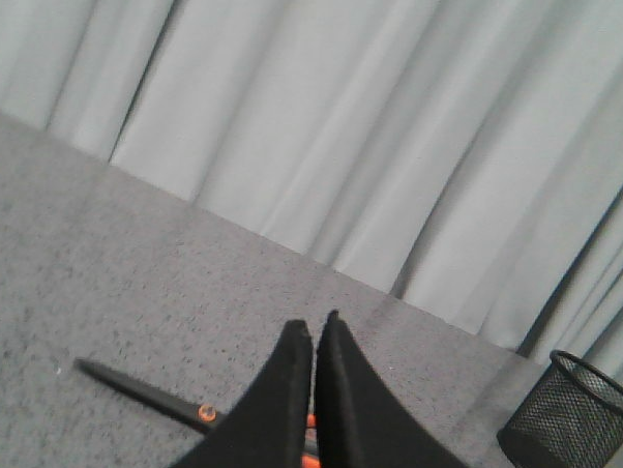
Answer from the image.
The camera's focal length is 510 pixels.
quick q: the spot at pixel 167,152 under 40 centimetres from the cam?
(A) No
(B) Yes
A
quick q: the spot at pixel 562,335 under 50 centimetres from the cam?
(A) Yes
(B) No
B
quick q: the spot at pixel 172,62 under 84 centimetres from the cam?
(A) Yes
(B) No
A
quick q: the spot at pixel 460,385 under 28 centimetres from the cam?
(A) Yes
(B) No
B
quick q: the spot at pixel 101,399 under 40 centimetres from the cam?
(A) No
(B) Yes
B
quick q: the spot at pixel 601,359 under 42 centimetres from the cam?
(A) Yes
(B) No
B
